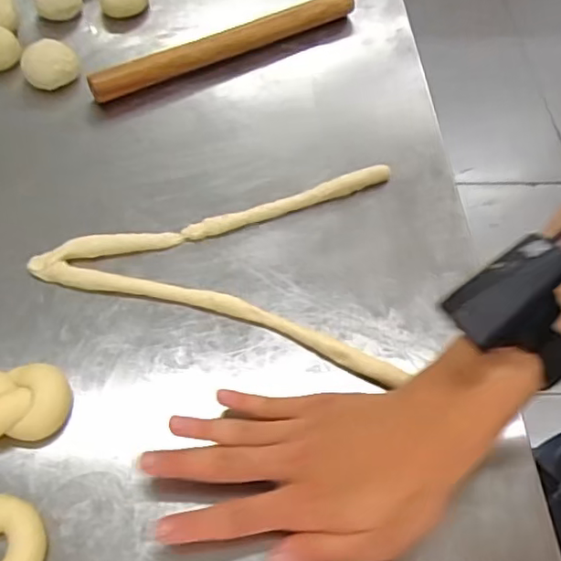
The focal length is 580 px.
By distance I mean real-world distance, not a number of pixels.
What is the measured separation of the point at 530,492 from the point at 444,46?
1547mm

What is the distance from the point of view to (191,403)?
42.0 cm

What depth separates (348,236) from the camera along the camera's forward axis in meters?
0.501

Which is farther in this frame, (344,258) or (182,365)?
(344,258)

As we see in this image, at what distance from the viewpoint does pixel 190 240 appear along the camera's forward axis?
48.4 centimetres

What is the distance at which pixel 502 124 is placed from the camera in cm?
167.2

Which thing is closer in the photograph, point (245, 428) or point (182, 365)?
point (245, 428)

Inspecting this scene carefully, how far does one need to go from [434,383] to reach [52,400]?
0.253m

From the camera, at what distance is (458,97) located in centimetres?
167.3

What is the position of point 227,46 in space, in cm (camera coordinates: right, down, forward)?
(-5.5, -24.2, 60.0)

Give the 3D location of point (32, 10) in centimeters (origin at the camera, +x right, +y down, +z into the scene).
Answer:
(-26.4, -28.7, 61.4)

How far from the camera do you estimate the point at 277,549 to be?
340 millimetres

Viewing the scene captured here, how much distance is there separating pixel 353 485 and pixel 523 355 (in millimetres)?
122

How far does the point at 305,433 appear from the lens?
1.210 ft

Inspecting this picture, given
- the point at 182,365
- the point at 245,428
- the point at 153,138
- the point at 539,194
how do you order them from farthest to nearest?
1. the point at 539,194
2. the point at 153,138
3. the point at 182,365
4. the point at 245,428

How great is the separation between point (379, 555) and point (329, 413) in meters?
0.086

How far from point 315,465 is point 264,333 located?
119 mm

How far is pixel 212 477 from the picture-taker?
1.162 ft

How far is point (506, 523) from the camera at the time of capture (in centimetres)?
37.7

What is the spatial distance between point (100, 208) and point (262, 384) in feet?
0.705

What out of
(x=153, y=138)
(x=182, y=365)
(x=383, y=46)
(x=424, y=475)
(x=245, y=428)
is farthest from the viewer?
(x=383, y=46)

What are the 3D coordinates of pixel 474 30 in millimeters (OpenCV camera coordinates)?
(661, -851, 1994)

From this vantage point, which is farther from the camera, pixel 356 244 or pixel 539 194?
pixel 539 194
